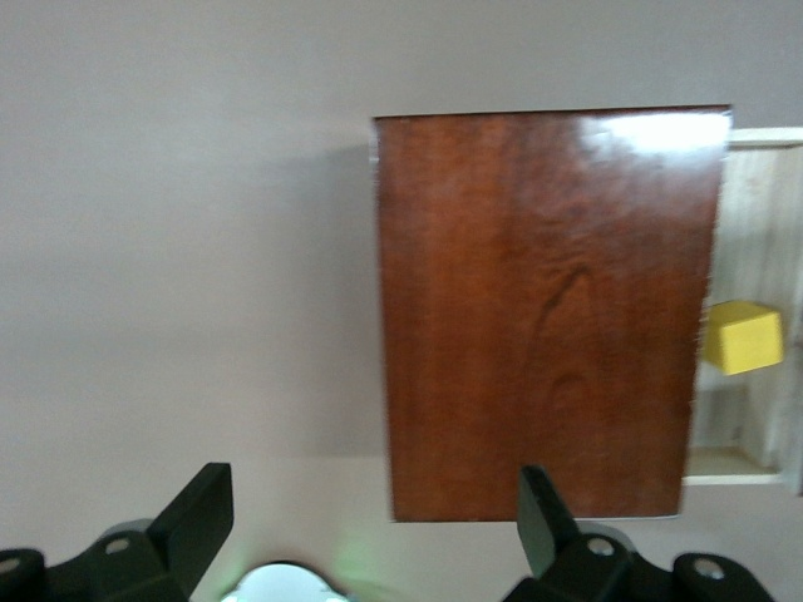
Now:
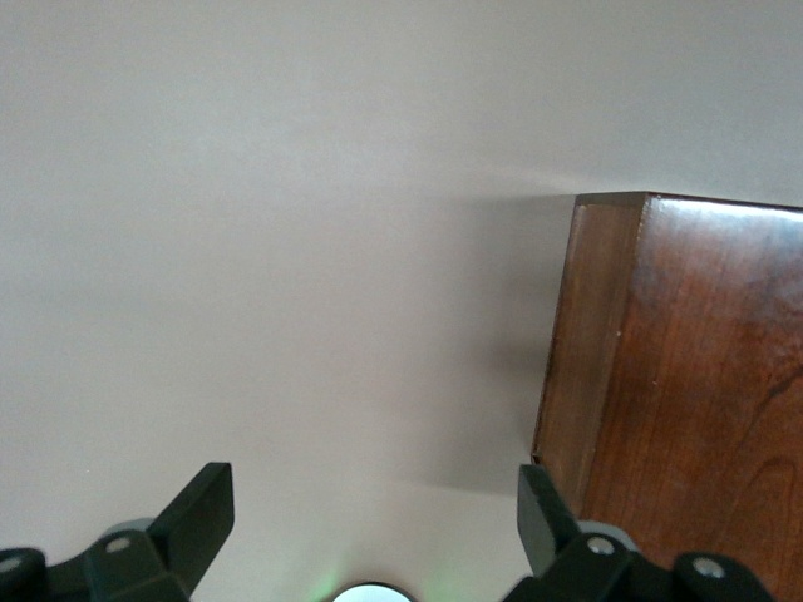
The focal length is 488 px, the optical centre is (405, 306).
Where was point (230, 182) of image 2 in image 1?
[43, 179]
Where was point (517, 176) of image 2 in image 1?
[327, 128]
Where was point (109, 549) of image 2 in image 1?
on the gripper
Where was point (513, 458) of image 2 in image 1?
[385, 417]
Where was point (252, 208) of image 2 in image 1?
[72, 203]
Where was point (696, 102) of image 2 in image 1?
[492, 23]
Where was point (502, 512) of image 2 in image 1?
[386, 472]
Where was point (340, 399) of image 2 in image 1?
[203, 383]
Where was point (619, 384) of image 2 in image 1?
[391, 323]
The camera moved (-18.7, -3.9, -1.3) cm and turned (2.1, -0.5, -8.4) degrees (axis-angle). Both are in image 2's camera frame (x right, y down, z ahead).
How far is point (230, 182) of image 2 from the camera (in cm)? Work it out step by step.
Match in image 1: (43, 179)
Lens distortion: small
Without the rotation = (43, 179) rotated by (-2.1, 0.5, 8.4) degrees = (74, 148)
Shift in x = 74 − 230 = -156 px
Pixels from centre = 74 − 405 = -331 px
Depth = (focal length × move right − pixels from centre × move ahead) ÷ shift = (488 × (-18.7) − (-331) × (-1.3)) ÷ (-156) = (-9125.6 − 430.3) ÷ (-156) = -9555.9 ÷ (-156) = 61.3 cm
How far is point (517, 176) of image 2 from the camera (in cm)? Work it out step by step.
Match in image 1: (327, 128)
Lens distortion: small
Without the rotation = (327, 128) rotated by (-2.1, 0.5, 8.4) degrees = (357, 139)
Shift in x = 357 − 517 = -160 px
Pixels from centre = 357 − 405 = -48 px
Depth = (focal length × move right − pixels from centre × move ahead) ÷ shift = (488 × (-18.7) − (-48) × (-1.3)) ÷ (-160) = (-9125.6 − 62.4) ÷ (-160) = -9188 ÷ (-160) = 57.4 cm
